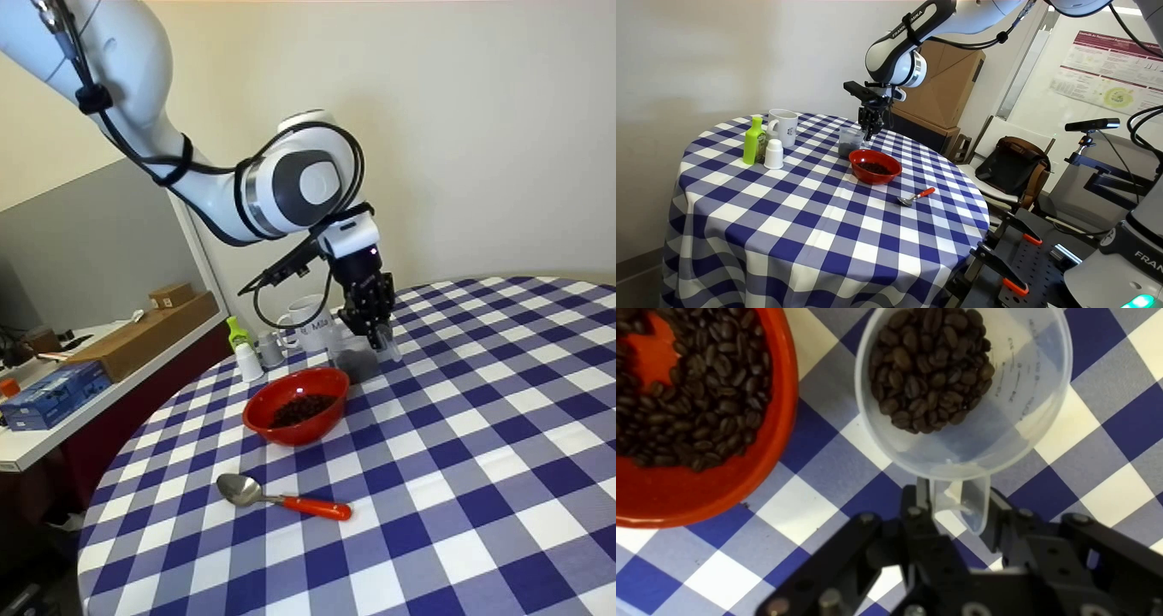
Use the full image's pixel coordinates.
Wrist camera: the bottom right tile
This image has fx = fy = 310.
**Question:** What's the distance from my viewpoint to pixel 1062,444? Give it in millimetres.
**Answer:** About 226 millimetres

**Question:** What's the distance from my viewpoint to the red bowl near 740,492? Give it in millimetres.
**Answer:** About 164 millimetres

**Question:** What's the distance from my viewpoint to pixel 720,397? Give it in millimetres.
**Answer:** About 184 millimetres

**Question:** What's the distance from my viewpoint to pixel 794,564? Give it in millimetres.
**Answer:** About 246 millimetres

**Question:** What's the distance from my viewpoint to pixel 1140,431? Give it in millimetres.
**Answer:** About 226 millimetres

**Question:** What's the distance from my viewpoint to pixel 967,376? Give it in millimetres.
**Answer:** About 171 millimetres

